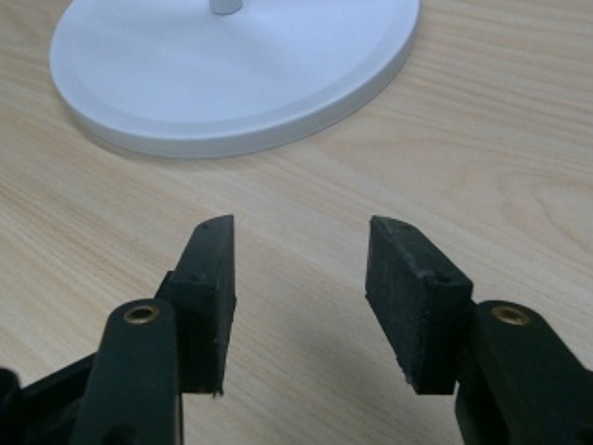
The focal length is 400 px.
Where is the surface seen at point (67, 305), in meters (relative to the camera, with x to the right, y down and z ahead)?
(-0.089, 0.032, 0.150)

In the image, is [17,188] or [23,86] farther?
[23,86]

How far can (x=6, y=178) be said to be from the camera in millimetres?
186

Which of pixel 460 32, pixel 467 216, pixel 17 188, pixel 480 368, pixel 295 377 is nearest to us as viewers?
pixel 480 368

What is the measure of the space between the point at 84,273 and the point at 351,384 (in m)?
0.111

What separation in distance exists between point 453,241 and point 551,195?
44mm

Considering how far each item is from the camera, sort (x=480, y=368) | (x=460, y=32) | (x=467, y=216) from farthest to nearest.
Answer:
(x=460, y=32), (x=467, y=216), (x=480, y=368)

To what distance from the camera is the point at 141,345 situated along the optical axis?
60 mm

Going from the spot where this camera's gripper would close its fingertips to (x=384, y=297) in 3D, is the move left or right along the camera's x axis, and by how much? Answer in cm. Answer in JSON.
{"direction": "right", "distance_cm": 1.9}

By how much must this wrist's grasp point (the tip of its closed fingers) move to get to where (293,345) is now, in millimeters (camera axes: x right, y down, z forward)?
(-2, 33, 24)

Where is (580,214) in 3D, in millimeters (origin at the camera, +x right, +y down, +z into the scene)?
(104, -3, 155)

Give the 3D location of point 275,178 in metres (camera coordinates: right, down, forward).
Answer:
(-0.010, -0.019, 0.174)

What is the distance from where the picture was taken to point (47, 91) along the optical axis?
21.8 cm

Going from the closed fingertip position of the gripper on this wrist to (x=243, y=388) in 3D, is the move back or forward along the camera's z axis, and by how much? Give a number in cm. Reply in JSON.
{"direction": "forward", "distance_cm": 1.8}

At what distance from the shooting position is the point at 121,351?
0.191 ft

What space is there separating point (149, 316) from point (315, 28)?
0.185 meters

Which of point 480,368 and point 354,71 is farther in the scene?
point 354,71

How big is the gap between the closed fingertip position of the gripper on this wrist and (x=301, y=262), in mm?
41

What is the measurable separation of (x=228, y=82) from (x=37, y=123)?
0.353 feet

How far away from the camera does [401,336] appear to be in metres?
0.082

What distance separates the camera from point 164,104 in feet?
0.617

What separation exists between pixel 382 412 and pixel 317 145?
0.110m

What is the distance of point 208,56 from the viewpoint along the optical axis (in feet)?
0.670

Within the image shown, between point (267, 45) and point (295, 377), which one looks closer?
point (295, 377)

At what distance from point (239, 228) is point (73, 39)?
6.41 inches

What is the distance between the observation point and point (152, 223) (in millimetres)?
167

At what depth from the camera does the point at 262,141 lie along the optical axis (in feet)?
0.582
